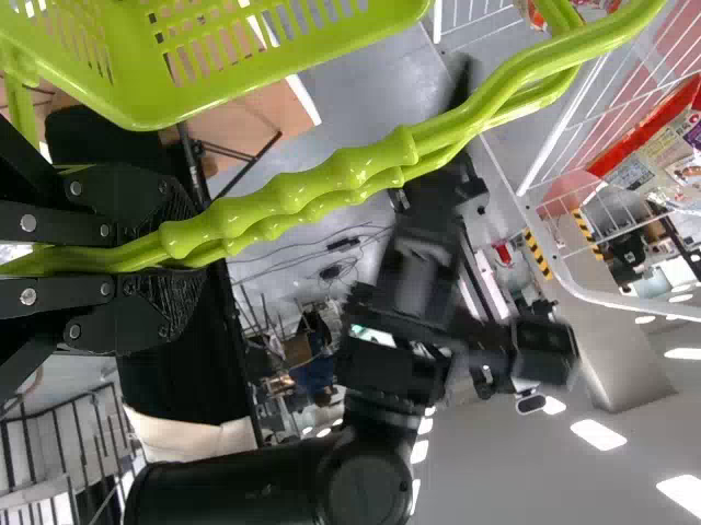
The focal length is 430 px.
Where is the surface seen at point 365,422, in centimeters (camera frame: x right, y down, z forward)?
(1.4, 14.4, 37.4)

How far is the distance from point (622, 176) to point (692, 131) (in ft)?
0.342

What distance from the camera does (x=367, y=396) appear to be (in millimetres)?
367

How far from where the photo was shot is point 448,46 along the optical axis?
2.107 feet

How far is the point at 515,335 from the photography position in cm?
33.1

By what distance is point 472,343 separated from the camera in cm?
32.7

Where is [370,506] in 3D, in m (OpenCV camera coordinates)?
(0.017, 0.205, 0.352)

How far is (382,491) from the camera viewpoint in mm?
353

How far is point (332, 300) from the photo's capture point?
17.785 ft

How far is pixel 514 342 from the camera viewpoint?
0.325 m

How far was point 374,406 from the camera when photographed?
0.369 metres

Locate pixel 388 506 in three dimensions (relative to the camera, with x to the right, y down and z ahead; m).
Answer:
(0.032, 0.205, 0.352)

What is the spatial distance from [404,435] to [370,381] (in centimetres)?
6.2

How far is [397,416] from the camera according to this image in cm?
36.6
